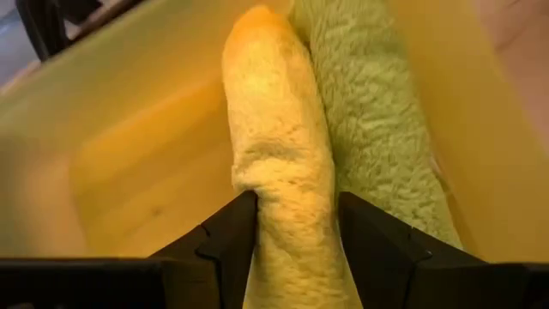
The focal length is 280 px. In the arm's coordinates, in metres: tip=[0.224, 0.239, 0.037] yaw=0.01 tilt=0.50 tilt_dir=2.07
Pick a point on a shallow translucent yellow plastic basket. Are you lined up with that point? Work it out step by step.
Shallow translucent yellow plastic basket: at (129, 147)
Going straight down, the gripper lands at: (302, 205)
Offset right in the image ≈ -0.124 m
Offset up in the image ≈ 0.032 m
Image right, in the arm's axes = (cos(yaw), sin(yaw)) = (cos(0.01), sin(0.01)) = (1.000, 0.010)
Image up, in the arm's axes = (-sin(yaw), cos(yaw)) = (-0.010, 1.000)
Move = offset right * image right + offset up * image up = -0.124 * (1.000, 0.010) + 0.032 * (-0.010, 1.000) = (-0.124, 0.031) m
New position = tip + move = (0.224, 0.239) + (-0.124, 0.031) = (0.100, 0.270) m
Length of the move = sqrt((-0.124)^2 + 0.031^2) = 0.128 m
Lined up (within 0.02 m)? 0.128 >= 0.02, so no
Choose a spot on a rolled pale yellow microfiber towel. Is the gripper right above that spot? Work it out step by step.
Rolled pale yellow microfiber towel: at (279, 163)
Going straight down, the gripper lands at: (302, 205)
Offset right in the image ≈ -0.007 m
Offset up in the image ≈ 0.016 m
Image right, in the arm's axes = (cos(yaw), sin(yaw)) = (cos(0.01), sin(0.01)) = (1.000, 0.010)
Image up, in the arm's axes = (-sin(yaw), cos(yaw)) = (-0.010, 1.000)
Move = offset right * image right + offset up * image up = -0.007 * (1.000, 0.010) + 0.016 * (-0.010, 1.000) = (-0.007, 0.016) m
New position = tip + move = (0.224, 0.239) + (-0.007, 0.016) = (0.217, 0.255) m
Length of the move = sqrt((-0.007)^2 + 0.016^2) = 0.017 m
Lined up (within 0.02 m)? 0.017 < 0.02, so yes
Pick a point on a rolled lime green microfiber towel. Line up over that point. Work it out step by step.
Rolled lime green microfiber towel: at (377, 129)
Going straight down, the gripper lands at: (302, 205)
Offset right in the image ≈ 0.029 m
Offset up in the image ≈ 0.029 m
Image right, in the arm's axes = (cos(yaw), sin(yaw)) = (cos(0.01), sin(0.01)) = (1.000, 0.010)
Image up, in the arm's axes = (-sin(yaw), cos(yaw)) = (-0.010, 1.000)
Move = offset right * image right + offset up * image up = 0.029 * (1.000, 0.010) + 0.029 * (-0.010, 1.000) = (0.029, 0.029) m
New position = tip + move = (0.224, 0.239) + (0.029, 0.029) = (0.253, 0.268) m
Length of the move = sqrt(0.029^2 + 0.029^2) = 0.041 m
Lined up to begin with (within 0.02 m)? 0.041 >= 0.02, so no
